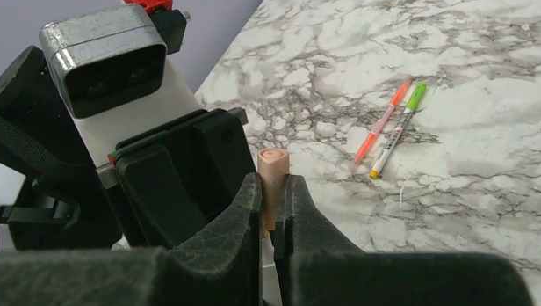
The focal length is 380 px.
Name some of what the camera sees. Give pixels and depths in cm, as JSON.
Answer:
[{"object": "table", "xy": [535, 53], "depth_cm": 41.2}]

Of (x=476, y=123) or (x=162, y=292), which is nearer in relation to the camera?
(x=162, y=292)

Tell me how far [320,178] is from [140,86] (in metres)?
0.351

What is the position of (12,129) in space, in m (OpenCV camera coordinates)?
(-0.139, -0.013, 0.212)

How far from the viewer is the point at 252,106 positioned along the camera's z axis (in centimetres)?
67.5

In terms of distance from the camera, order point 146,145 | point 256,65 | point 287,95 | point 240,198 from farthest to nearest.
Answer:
point 256,65 → point 287,95 → point 146,145 → point 240,198

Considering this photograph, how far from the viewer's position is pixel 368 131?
0.492 metres

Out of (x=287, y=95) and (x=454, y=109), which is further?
(x=287, y=95)

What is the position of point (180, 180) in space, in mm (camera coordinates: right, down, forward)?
(-40, 12, 174)

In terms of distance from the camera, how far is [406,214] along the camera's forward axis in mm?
401

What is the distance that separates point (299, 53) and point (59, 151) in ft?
1.705

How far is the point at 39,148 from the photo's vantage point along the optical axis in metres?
0.222

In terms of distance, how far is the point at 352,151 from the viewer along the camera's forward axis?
1.609 feet

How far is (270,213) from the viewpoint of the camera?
0.418ft

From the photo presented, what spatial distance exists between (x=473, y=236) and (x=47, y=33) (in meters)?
0.364

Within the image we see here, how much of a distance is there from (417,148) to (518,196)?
0.393 feet

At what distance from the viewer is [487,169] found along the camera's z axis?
374 millimetres

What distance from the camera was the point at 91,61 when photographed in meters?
0.142
